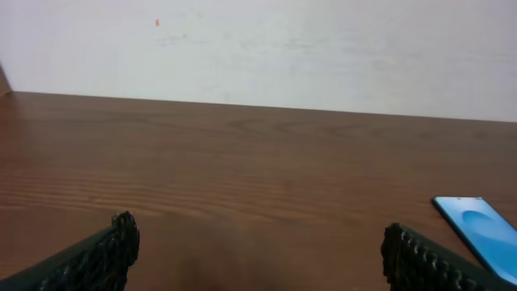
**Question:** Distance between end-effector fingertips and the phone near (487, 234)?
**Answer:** About 35.9 cm.

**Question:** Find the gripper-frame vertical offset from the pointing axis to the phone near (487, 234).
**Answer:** Down 16.2 cm.

